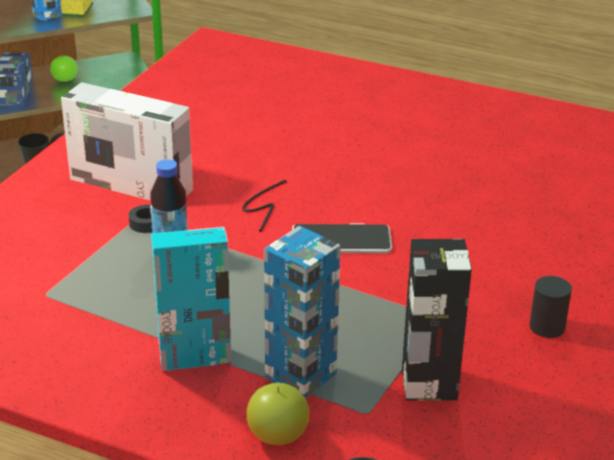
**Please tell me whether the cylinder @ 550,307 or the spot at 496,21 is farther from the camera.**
the spot at 496,21

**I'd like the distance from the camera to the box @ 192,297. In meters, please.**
1.57 metres

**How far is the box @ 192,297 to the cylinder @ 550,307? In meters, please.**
0.49 metres

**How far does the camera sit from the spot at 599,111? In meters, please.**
2.26 metres

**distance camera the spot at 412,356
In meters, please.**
1.55 metres

